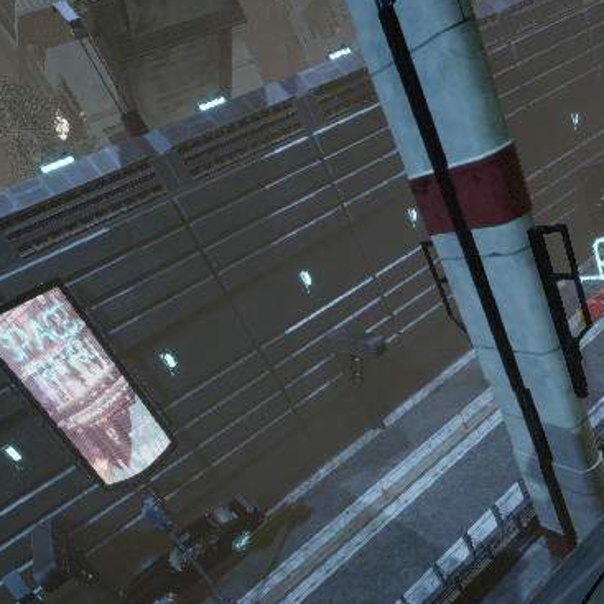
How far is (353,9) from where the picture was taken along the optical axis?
30.8 ft

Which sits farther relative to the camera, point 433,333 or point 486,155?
point 433,333

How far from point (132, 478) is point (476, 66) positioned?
618 inches

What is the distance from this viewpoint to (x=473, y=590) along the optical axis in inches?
472

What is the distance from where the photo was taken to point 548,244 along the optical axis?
91.7 ft

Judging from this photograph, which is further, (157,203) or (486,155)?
(157,203)

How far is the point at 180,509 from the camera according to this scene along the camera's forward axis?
19605mm

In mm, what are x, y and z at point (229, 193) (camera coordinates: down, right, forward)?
(-3675, -2392, 20451)

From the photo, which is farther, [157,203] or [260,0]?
[260,0]

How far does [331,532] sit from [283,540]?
2044mm

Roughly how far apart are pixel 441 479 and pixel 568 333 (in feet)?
33.7

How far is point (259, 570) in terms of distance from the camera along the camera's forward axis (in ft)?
58.4

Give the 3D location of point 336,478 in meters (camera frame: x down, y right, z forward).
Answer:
(7.27, 1.42, 20.82)

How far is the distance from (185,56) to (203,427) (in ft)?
53.1

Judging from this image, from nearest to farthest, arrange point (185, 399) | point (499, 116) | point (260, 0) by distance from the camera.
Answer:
1. point (499, 116)
2. point (185, 399)
3. point (260, 0)

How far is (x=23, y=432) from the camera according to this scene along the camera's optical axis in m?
17.9

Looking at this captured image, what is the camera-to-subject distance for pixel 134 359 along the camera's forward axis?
19.3 metres

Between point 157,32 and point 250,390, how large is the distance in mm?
13950

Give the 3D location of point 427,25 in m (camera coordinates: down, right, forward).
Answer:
(-3.91, 1.88, 8.16)

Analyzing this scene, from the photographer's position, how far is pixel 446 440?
19403mm

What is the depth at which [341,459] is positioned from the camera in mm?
21930

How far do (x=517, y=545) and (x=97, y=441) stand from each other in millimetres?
14077

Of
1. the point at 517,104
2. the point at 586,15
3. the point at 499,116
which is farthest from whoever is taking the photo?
the point at 586,15
